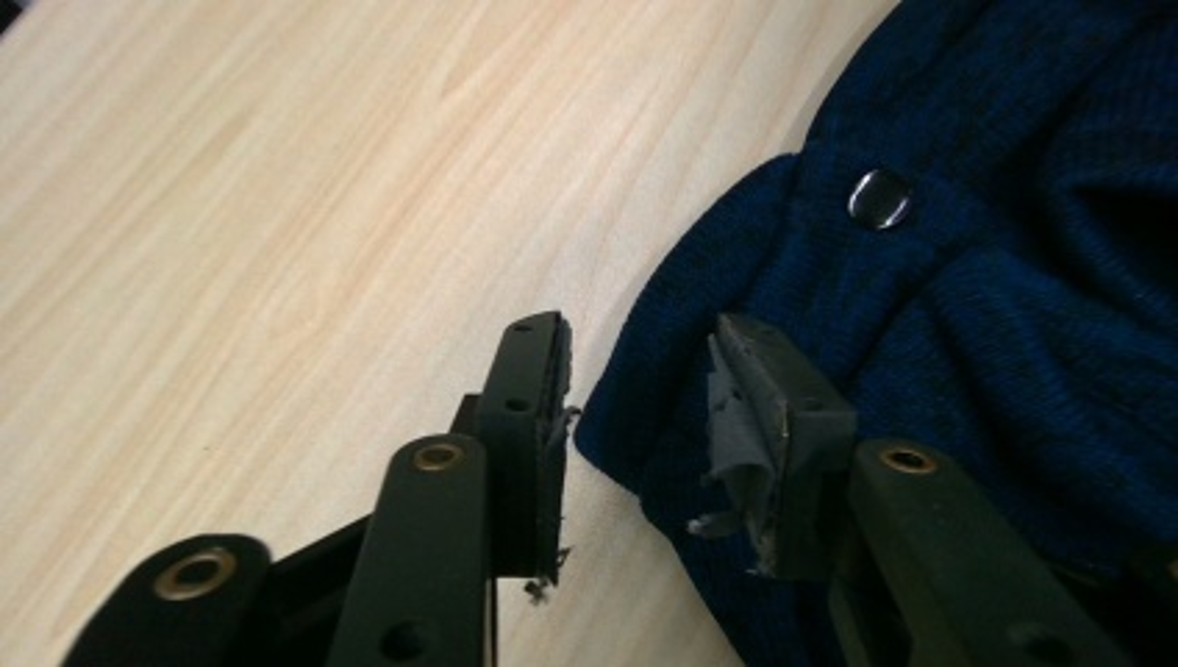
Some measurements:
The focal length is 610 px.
- Determine whether the glossy dark button is wider than 3 centimetres. (yes/no)
- no
- If you stretched a string from the glossy dark button located at (879, 195) straight to the table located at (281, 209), how long would it be? A rough figure will do.
- around 17 centimetres
- the table vs the navy-blue knitted garment, which is further away
- the table
